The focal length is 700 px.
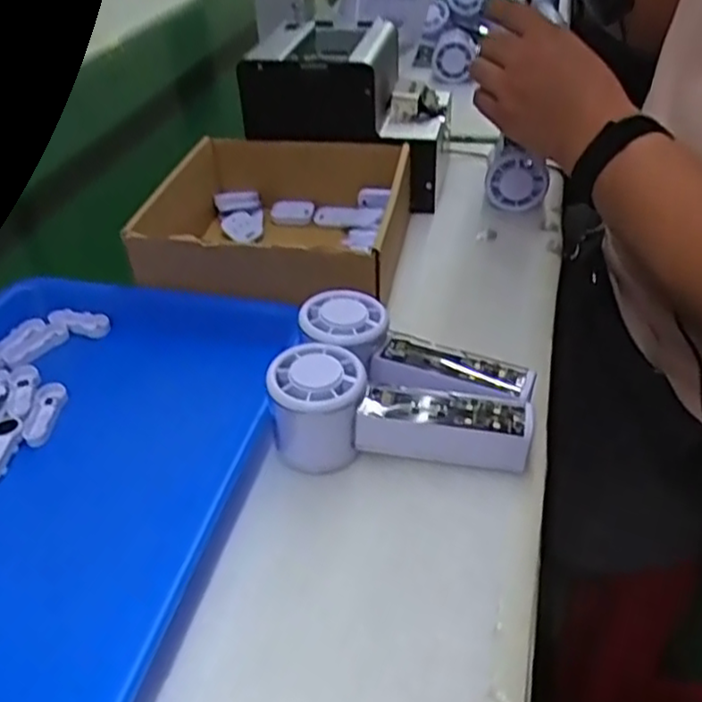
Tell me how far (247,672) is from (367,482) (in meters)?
0.13

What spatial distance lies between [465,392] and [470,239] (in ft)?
0.86

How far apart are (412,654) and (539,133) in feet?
1.41

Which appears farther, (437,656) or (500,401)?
(500,401)

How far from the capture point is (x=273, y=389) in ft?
1.33

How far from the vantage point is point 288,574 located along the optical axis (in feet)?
1.24

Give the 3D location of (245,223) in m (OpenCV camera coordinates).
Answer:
(-0.099, -0.120, 0.659)

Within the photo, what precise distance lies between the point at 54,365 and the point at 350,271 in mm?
225

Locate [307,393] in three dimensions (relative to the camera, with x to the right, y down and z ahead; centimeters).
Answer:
(-2.4, 2.4, 39.7)

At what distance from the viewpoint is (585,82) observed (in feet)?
1.84

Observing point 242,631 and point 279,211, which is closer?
point 242,631

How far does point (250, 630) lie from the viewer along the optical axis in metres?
0.35

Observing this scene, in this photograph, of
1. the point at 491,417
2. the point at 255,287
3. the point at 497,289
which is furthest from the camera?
the point at 497,289

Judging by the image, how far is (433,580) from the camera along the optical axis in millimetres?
367

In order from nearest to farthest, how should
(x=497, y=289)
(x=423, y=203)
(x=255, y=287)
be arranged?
1. (x=255, y=287)
2. (x=497, y=289)
3. (x=423, y=203)

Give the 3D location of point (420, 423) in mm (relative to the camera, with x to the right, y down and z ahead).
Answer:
(40, 42, 409)

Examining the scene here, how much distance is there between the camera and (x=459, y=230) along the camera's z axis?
2.171ft

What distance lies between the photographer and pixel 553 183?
26.34 inches

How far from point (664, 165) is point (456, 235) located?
0.21m

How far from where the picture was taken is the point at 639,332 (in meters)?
0.62

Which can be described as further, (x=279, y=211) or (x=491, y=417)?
(x=279, y=211)

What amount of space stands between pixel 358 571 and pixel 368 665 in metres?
0.05

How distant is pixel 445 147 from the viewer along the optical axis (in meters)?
0.79
